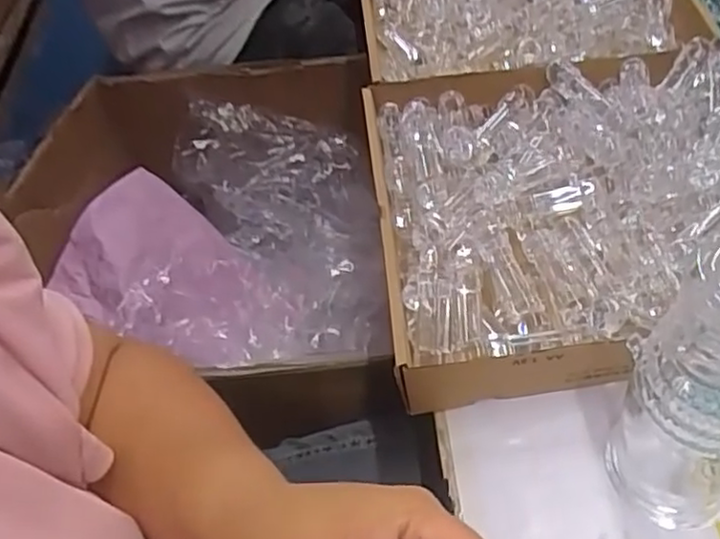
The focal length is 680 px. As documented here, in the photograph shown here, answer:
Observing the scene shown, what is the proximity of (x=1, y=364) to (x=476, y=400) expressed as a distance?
258mm

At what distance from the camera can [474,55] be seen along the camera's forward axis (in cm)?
62.8

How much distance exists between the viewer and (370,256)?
0.76m

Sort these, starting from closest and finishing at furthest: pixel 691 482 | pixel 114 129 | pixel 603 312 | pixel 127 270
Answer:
1. pixel 691 482
2. pixel 603 312
3. pixel 127 270
4. pixel 114 129

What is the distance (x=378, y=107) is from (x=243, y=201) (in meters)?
0.33

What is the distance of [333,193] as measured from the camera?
0.88 m

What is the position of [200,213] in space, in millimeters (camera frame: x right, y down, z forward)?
(-179, -63, 857)

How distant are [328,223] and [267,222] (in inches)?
2.75

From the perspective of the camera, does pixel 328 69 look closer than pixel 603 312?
No

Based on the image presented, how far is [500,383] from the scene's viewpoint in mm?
407

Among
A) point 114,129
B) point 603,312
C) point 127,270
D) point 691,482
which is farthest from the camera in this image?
point 114,129

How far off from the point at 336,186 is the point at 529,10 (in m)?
0.34

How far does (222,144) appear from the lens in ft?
2.86

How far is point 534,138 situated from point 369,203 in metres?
0.34

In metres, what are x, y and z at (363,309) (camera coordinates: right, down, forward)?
(0.011, 0.048, 0.804)

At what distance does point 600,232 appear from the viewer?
45.3 cm

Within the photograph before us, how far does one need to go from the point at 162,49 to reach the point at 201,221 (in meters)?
0.29

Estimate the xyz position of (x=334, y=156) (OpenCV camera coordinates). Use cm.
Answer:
(-2.3, -14.1, 90.1)

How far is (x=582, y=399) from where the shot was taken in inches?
16.23

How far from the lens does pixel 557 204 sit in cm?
47.6

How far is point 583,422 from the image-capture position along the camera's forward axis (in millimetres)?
397

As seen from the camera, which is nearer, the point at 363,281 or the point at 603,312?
the point at 603,312
